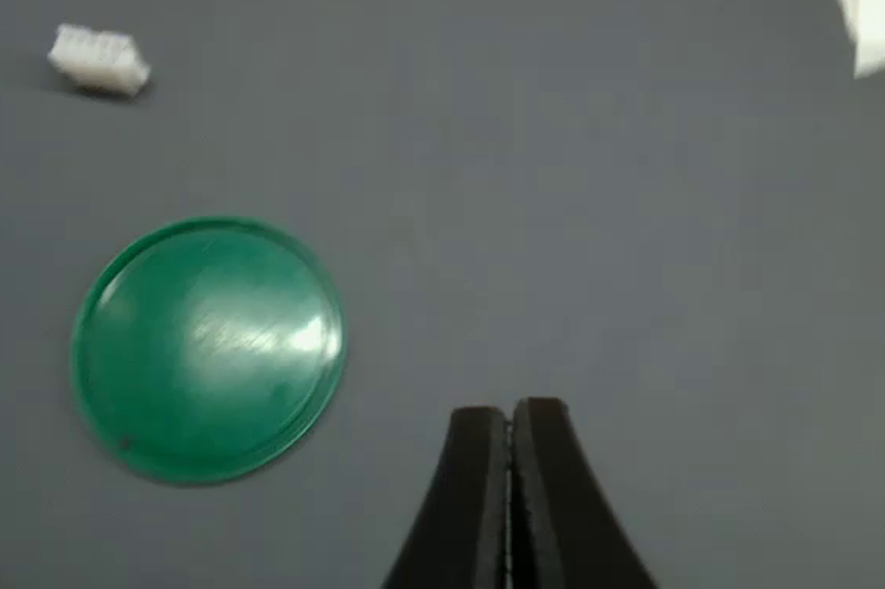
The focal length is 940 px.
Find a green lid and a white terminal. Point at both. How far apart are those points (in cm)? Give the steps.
Green lid: pixel (207, 350), depth ≈ 32.2 cm
White terminal: pixel (98, 62), depth ≈ 33.3 cm
Gap across the image ≈ 10.7 cm
Depth gap = 33.3 - 32.2 = 1.1 cm
Straight-line distance = √(gap across the image² + depth gap²) = √(10.7² + 1.1²) = 10.8 cm
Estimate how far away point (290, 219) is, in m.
0.34
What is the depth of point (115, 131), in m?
0.35
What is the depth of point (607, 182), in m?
0.35
